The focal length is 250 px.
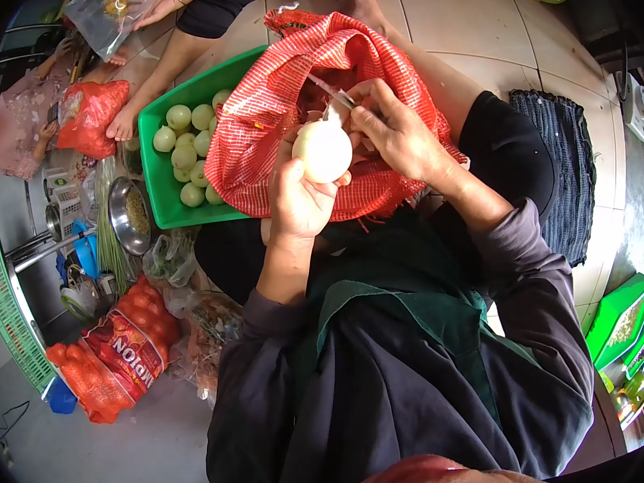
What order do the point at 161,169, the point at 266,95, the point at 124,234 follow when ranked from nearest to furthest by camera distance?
1. the point at 266,95
2. the point at 161,169
3. the point at 124,234

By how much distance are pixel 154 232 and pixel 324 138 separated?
630 millimetres

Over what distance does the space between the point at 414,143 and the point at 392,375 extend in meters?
0.205

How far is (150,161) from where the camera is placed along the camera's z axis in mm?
472

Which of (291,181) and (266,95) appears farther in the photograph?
(266,95)

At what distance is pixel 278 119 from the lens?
31.3cm

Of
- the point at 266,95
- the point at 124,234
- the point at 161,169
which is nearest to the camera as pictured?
the point at 266,95

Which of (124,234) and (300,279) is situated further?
(124,234)

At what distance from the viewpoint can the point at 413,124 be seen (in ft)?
0.690

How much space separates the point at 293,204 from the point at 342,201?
103mm

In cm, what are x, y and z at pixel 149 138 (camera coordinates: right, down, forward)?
(-41.5, -25.3, 45.5)

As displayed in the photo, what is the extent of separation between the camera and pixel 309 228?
0.930 ft

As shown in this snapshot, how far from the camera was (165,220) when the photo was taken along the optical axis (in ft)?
1.672

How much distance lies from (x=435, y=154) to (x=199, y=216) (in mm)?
525

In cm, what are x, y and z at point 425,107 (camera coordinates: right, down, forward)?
(13.4, -17.4, 26.7)

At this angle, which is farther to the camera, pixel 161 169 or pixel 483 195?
pixel 161 169

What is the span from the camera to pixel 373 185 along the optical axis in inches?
12.96

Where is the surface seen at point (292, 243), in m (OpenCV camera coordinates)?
(-0.034, 0.003, 0.285)

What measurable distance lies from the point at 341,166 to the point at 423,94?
0.155 metres

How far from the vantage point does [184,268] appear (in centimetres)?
57.2

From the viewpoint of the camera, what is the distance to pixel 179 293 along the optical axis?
0.698 m

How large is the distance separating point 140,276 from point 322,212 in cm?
81.9

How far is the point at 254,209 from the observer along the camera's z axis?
1.114 ft
